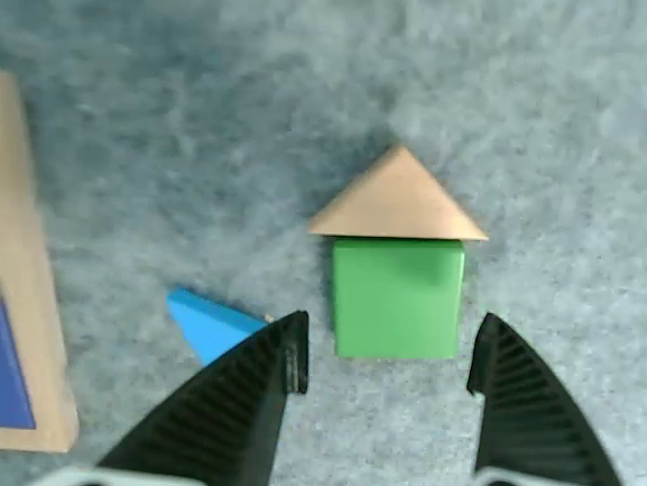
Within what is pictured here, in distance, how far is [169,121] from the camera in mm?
132

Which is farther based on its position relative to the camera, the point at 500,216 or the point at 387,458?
the point at 387,458

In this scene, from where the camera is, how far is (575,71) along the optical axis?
0.400 feet

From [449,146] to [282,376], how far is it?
7.1cm

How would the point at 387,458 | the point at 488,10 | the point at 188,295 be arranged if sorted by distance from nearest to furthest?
the point at 488,10 < the point at 188,295 < the point at 387,458

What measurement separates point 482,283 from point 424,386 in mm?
40

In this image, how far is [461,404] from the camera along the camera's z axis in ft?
0.537

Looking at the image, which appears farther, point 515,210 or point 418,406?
point 418,406

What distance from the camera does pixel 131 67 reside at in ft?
0.419

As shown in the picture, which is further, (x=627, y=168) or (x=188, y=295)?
(x=188, y=295)

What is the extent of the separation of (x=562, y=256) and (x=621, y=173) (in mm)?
27

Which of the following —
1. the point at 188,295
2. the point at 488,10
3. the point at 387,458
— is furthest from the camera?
the point at 387,458

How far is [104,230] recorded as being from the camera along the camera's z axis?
14.6 centimetres

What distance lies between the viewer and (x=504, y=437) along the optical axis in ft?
0.276

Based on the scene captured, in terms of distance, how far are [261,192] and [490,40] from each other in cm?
7.0

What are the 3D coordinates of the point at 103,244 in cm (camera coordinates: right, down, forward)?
(-6.3, 0.0, 14.7)

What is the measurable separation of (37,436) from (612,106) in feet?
0.642

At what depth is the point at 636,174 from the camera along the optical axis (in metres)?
0.130

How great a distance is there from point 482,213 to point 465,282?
0.021m

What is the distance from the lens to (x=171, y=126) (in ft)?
0.436

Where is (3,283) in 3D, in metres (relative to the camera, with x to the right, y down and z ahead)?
(-0.090, 0.011, 0.146)

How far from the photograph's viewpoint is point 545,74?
0.403ft

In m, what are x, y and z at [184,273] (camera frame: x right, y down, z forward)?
(-0.041, 0.009, 0.150)
